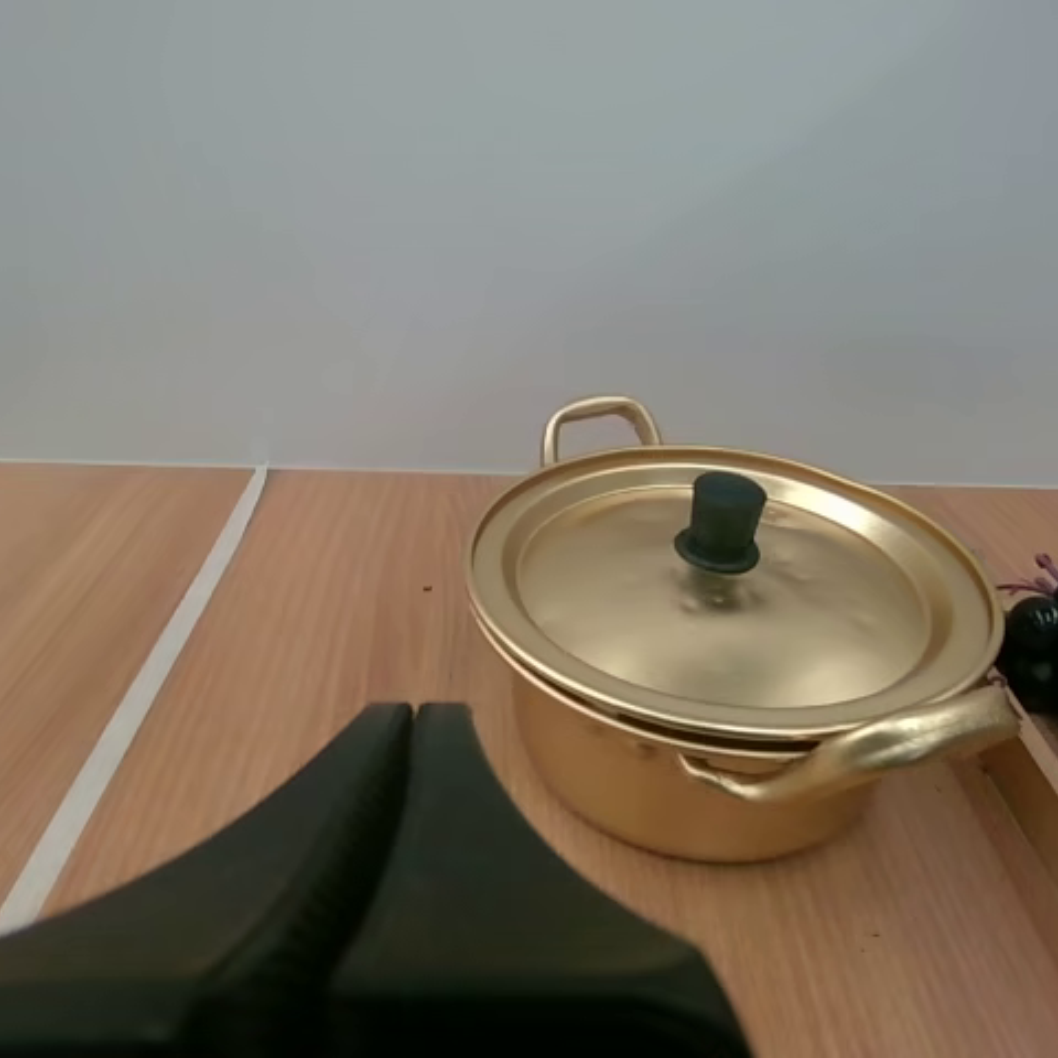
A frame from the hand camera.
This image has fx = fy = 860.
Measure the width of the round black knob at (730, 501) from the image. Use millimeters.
21 mm.
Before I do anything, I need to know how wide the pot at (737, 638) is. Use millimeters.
158 mm.
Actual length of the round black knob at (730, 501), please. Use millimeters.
32 mm.
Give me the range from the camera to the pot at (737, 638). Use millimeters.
250 mm.
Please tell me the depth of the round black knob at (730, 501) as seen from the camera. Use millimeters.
266 mm.
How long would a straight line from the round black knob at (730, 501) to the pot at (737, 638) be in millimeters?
44 mm.
